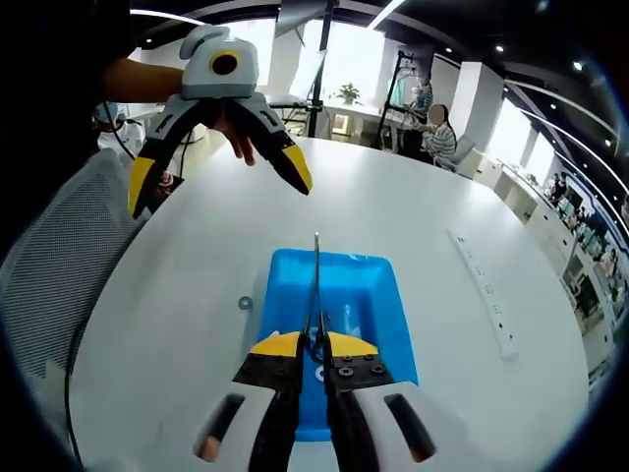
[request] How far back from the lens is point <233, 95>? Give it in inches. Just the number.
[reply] 6.3
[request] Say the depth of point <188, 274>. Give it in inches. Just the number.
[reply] 8.6
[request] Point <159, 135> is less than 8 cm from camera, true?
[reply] no
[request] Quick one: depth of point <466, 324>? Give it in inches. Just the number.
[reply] 8.4
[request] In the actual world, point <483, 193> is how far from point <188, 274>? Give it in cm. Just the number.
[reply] 100.0
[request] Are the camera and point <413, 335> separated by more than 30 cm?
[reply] no
